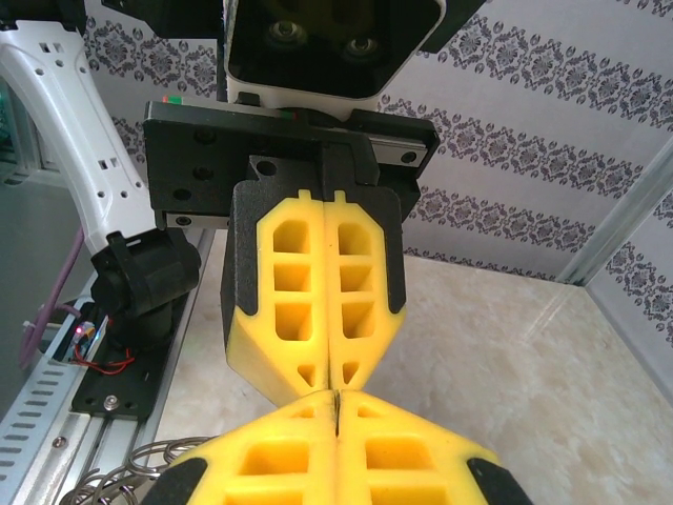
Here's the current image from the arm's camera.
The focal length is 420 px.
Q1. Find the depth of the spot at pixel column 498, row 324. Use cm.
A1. approximately 65.5 centimeters

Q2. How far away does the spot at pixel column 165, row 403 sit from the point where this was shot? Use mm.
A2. approximately 411 millimeters

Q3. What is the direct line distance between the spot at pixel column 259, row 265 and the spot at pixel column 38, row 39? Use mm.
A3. approximately 372 millimeters

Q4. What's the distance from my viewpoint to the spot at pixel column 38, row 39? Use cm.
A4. approximately 34.1 centimeters

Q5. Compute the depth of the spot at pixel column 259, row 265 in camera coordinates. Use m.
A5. approximately 0.111 meters

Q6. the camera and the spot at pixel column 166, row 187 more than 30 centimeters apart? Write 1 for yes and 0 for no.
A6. 0

